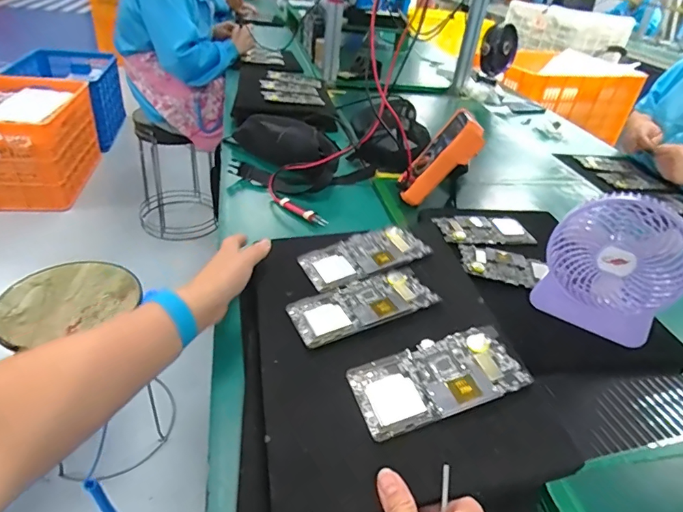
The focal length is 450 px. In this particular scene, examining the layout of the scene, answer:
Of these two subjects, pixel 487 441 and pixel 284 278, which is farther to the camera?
pixel 284 278

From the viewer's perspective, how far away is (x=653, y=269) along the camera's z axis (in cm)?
48.6

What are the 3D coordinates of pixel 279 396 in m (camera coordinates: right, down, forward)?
(-0.056, 0.128, 0.409)

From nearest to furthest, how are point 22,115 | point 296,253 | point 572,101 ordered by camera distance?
1. point 296,253
2. point 572,101
3. point 22,115

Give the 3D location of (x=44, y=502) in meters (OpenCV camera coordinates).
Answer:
(-0.676, 0.561, 1.018)

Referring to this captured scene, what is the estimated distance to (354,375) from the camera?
0.417 meters

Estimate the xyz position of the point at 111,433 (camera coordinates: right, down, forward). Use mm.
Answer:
(-543, 419, 1058)

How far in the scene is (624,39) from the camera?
232.7cm

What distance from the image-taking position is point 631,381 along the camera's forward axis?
0.538m

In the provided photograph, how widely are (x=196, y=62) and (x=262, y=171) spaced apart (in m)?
0.756

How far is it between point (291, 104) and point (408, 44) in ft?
3.065

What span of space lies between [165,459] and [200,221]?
4.095 ft

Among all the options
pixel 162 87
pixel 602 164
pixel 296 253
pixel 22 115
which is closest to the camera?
pixel 296 253

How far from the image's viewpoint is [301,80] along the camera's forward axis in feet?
4.109

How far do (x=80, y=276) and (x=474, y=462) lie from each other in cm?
98.7

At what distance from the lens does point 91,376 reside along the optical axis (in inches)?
14.64

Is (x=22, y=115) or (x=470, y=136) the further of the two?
(x=22, y=115)

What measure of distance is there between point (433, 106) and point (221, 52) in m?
0.701

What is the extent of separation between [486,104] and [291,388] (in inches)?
48.36

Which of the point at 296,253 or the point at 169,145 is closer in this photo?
the point at 296,253

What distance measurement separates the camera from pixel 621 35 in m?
2.327

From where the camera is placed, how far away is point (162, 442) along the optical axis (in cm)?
114.2

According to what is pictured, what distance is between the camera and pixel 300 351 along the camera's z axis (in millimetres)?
446
